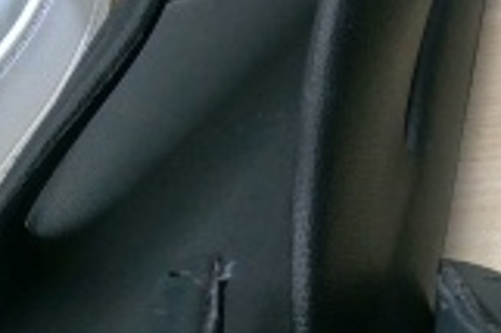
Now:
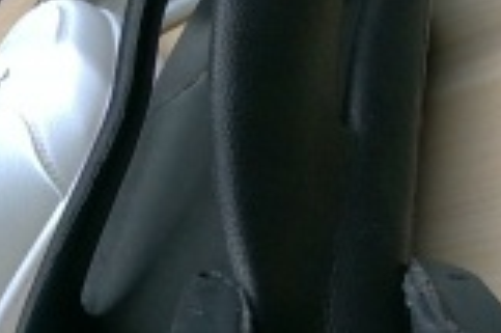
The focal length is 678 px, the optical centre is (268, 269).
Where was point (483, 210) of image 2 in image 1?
[484, 159]
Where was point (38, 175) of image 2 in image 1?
out of view
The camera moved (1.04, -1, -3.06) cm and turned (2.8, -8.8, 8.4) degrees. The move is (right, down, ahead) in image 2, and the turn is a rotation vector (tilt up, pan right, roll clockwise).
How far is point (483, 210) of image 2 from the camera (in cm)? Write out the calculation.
In image 1: (484, 159)
Lens distortion: small
With the camera's turn undone = (484, 159) rotated by (-2.8, 8.8, -8.4) degrees = (585, 147)
Disparity in x = 585 - 483 = 102 px
Pixels from centre = 585 - 268 = 317 px
Depth = (focal length · move right - pixels from centre · move ahead) / disparity = (678 · 1.04 - 317 · (-3.06)) / 102 = (705.12 - (-970.02)) / 102 = 1675.14 / 102 = 16.4 cm
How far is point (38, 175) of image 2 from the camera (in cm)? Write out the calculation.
In image 1: out of view, so can't triangulate
Estimated depth ≈ 24.3 cm
